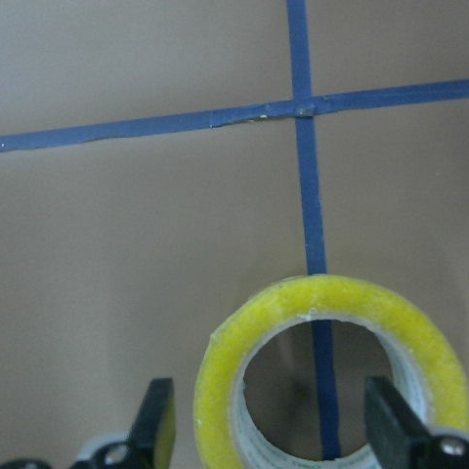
- Does the tape at 429,376 lie on the left-hand or right-hand side of the gripper?
- Right.
- What's the camera depth reading for the tape at 429,376? No need to be exact.
- 18cm.
